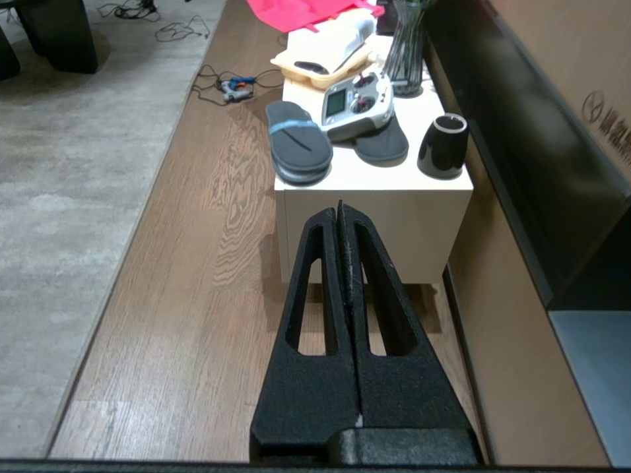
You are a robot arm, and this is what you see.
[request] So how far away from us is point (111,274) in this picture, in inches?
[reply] Maybe 45 in.
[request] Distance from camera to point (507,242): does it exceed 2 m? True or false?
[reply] false
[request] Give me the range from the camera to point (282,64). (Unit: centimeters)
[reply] 106 cm, roughly.
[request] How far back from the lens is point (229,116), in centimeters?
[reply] 169 cm.
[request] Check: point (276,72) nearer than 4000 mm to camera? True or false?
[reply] true
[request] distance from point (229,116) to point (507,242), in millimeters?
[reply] Looks like 1238 mm.
